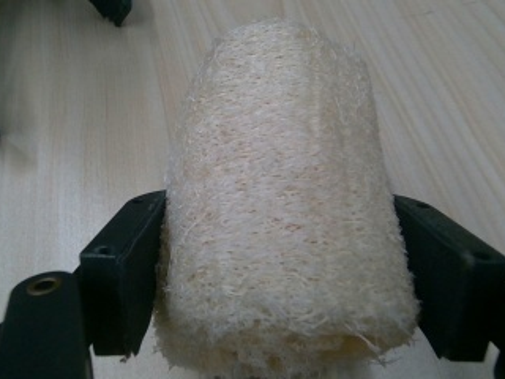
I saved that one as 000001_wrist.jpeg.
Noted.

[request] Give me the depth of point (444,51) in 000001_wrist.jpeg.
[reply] Approx. 0.17 meters
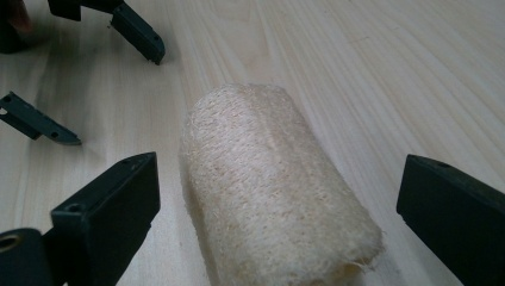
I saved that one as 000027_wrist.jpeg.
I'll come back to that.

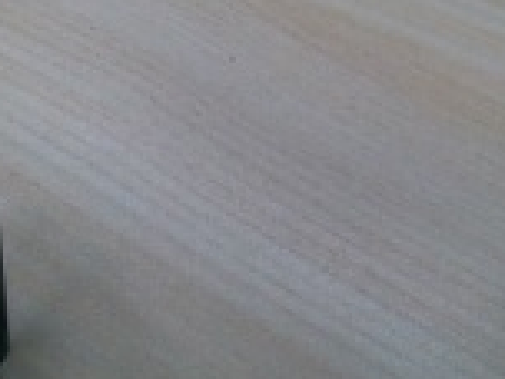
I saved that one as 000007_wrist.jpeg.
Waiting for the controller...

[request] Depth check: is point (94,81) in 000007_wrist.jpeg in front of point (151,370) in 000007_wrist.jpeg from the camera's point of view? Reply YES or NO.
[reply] NO
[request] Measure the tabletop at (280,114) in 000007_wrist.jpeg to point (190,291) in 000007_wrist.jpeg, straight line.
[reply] Approx. 0.03 meters
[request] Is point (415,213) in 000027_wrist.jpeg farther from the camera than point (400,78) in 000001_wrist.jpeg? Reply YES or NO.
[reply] NO
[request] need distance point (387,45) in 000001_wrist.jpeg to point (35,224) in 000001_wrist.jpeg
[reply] Approx. 0.18 meters
